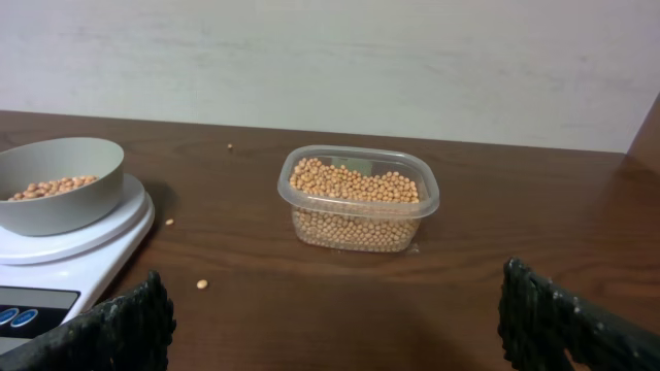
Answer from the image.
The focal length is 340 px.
the smooth pale bowl located at 52,160 offset from gripper (L/R) = 28.3 cm left
the scale located at 60,268 offset from gripper (L/R) = 22.5 cm left
measured depth of the smooth pale bowl located at 52,160 = 33.9 cm
the scale located at 60,268 approach-axis distance ahead of gripper = 15.0 cm
